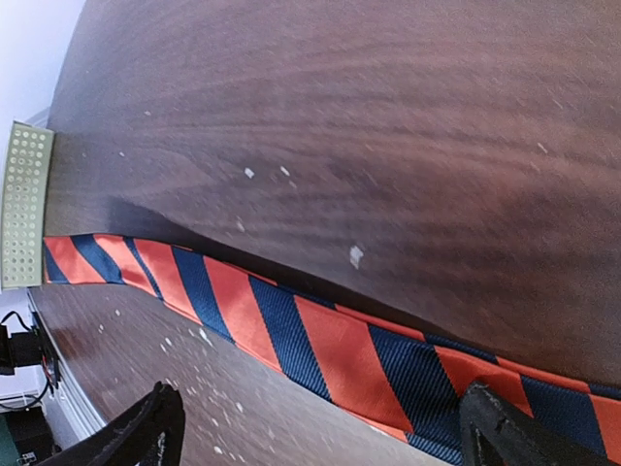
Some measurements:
Operator: closer to camera: the spot at (209, 82) or the spot at (172, 68)?
A. the spot at (209, 82)
B. the spot at (172, 68)
Robot: A
Operator: Measure how much further back the spot at (95, 113) is relative to the spot at (211, 125).
A. 64 millimeters
B. 123 millimeters
Robot: B
Operator: I'd like the distance from the camera to the spot at (508, 248).
A. 92 millimeters
B. 21 millimeters
C. 44 millimeters
D. 10 millimeters
Robot: A
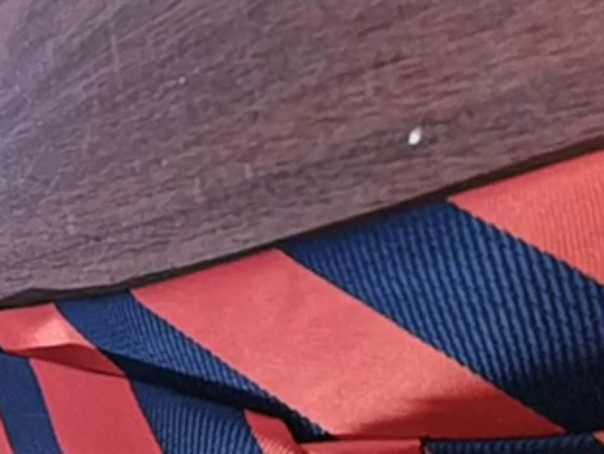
Operator: closer to camera: the spot at (105, 406) or the spot at (514, 149)?
A. the spot at (514, 149)
B. the spot at (105, 406)
Robot: A
Operator: I'd like the distance from the camera to the spot at (228, 279).
A. 109 millimeters
B. 205 millimeters
Robot: A
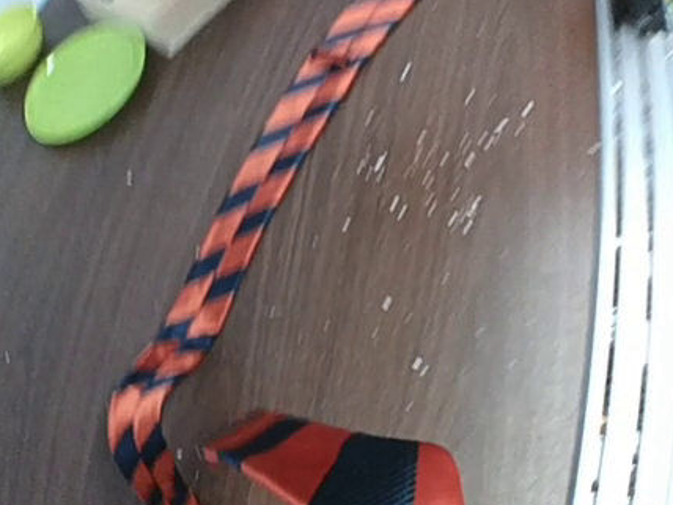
Operator: closer to camera: the spot at (21, 158) or the spot at (191, 351)?
A. the spot at (191, 351)
B. the spot at (21, 158)
Robot: A
Operator: I'd like the distance from the camera to the spot at (288, 387).
A. 263 millimeters
B. 379 millimeters
Robot: B
